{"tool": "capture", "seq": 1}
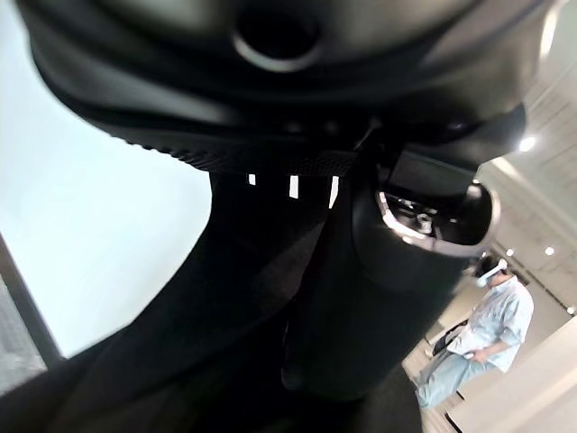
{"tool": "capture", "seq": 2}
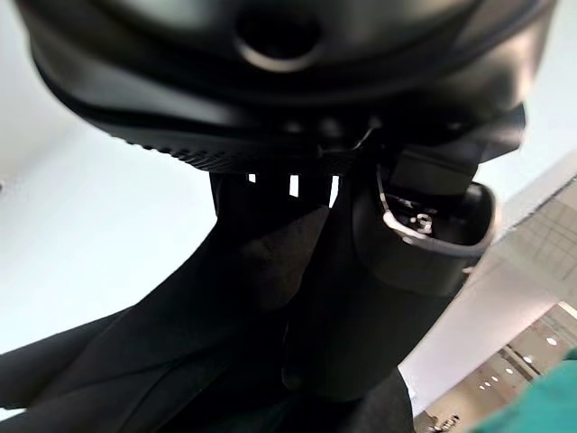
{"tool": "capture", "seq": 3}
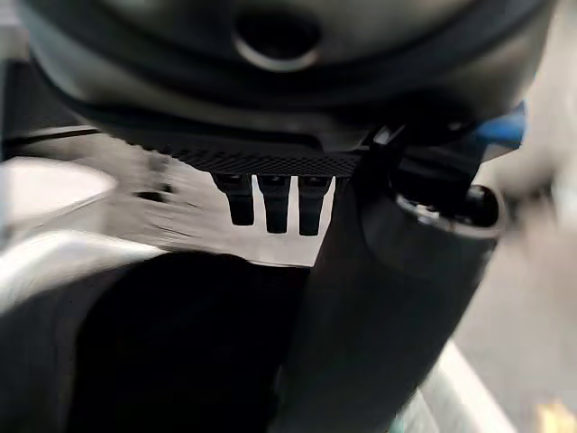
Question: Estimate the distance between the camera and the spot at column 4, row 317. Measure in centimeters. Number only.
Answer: 18.2

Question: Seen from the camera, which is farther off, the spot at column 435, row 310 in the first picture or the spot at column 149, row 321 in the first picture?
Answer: spot at column 149, row 321 in the first picture

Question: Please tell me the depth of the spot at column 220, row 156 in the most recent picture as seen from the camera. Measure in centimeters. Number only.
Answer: 6.9

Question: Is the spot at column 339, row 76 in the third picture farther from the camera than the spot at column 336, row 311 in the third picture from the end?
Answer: no

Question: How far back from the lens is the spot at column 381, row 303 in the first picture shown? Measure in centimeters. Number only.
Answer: 6.3

